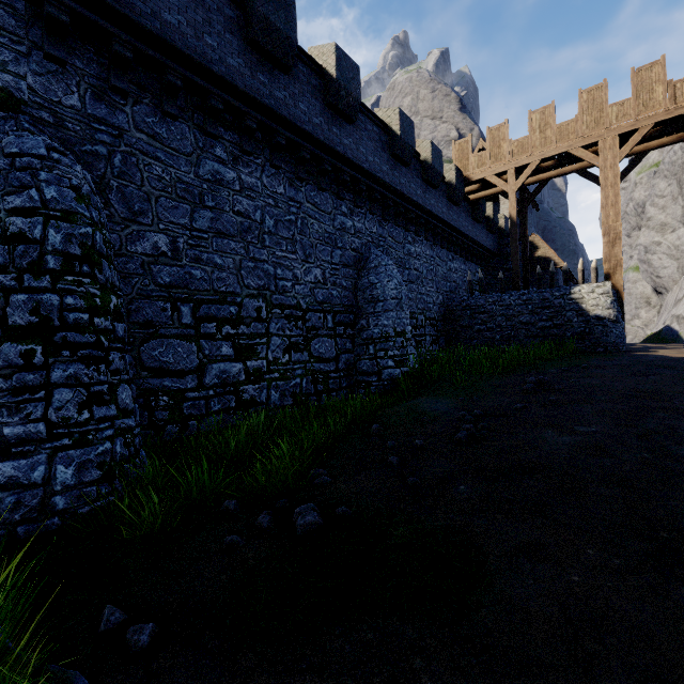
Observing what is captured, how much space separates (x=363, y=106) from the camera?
42.3 ft

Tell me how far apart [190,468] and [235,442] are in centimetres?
87

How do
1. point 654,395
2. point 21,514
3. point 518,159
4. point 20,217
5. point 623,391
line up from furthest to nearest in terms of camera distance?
point 518,159, point 623,391, point 654,395, point 20,217, point 21,514

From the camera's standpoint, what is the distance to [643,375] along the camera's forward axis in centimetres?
946

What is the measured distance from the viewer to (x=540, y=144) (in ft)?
55.9

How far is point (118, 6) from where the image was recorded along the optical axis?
6453 millimetres

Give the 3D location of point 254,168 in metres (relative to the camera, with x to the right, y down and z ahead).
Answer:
(-2.42, -4.82, 9.48)

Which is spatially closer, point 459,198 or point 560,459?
point 560,459

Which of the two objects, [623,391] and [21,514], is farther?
[623,391]

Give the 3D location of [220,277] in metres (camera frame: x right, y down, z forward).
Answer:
(-3.04, -1.62, 8.57)

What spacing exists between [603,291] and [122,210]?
17.9 meters

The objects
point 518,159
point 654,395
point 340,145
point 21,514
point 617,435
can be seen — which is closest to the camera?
point 21,514

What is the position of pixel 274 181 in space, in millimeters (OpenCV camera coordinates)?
(-1984, -4703, 10000)

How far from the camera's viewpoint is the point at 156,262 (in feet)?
24.3

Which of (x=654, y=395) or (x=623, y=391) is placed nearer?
(x=654, y=395)

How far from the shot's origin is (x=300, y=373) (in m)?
10.6

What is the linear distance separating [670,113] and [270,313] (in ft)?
60.0

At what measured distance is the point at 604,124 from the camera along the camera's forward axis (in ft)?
50.5

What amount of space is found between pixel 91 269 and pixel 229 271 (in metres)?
3.59

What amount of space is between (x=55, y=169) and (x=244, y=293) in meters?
4.43

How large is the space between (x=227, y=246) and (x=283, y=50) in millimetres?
5643

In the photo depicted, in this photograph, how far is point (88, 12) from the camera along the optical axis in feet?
20.3

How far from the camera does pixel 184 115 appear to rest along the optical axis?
797 centimetres
